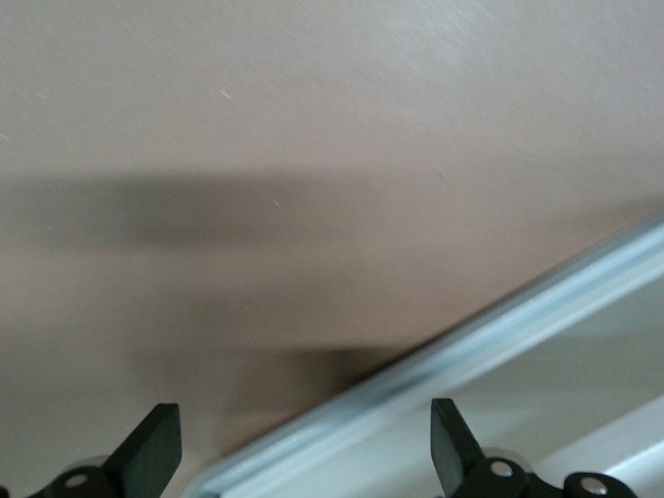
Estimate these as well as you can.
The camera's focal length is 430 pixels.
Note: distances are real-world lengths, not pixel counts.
From the spot at pixel 646,341, how far is the spot at pixel 565,298? No need to be exact. Use a full sentence. As the crow flies, the spot at pixel 646,341 to the spot at pixel 565,298 is 4 cm.
How far into the scene is the spot at pixel 317,283, counting from the camera? No need to be exact. Tell me briefly. The spot at pixel 317,283 sits 19 cm from the camera.
does the spot at pixel 310,133 exceed 12 cm in distance from the camera
True or false? True
